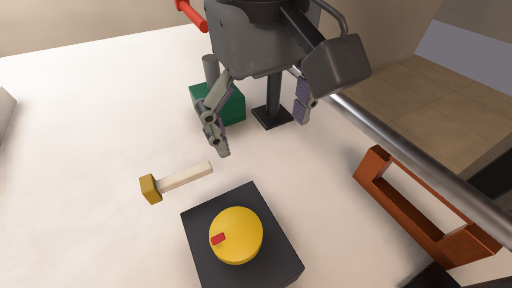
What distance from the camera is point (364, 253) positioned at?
0.916ft

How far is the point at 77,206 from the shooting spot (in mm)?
325

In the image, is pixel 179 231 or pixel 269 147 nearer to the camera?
pixel 179 231

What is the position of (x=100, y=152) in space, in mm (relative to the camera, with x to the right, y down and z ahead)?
(-294, 16, 398)

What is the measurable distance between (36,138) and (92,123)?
0.329 ft

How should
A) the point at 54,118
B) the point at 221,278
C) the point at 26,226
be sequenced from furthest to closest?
the point at 54,118 > the point at 26,226 > the point at 221,278

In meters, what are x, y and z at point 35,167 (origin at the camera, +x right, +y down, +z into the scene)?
(-0.393, 0.042, 0.375)

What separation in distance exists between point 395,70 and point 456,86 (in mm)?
496

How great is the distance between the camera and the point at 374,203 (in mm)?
326

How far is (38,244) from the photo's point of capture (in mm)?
289

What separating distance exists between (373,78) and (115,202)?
2.18 meters

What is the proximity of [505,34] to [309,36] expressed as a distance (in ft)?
12.63

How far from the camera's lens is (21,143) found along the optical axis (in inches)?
16.30

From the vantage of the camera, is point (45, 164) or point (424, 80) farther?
point (424, 80)

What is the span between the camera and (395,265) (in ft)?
0.88

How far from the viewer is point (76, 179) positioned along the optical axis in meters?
0.36

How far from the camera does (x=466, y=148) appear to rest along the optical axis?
136.9 cm

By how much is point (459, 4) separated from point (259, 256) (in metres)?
4.02

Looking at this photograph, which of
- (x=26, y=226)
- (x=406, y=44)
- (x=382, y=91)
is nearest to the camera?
(x=26, y=226)

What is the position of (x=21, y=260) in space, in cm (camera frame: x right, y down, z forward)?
(-30.7, 15.3, 27.5)

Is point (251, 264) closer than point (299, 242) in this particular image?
Yes

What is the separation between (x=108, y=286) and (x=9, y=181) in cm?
28.0

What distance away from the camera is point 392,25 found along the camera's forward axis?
173.4 centimetres
